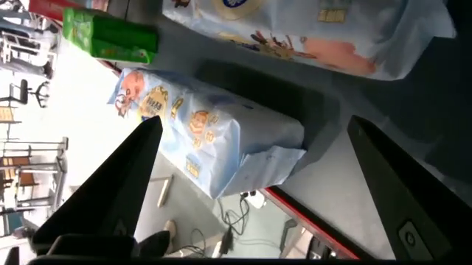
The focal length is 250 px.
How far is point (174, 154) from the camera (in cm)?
21.9
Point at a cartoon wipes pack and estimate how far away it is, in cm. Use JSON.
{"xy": [231, 140], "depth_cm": 17.9}
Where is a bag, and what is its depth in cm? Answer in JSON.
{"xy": [115, 40], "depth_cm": 39.6}
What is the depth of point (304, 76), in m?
0.248
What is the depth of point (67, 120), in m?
3.273
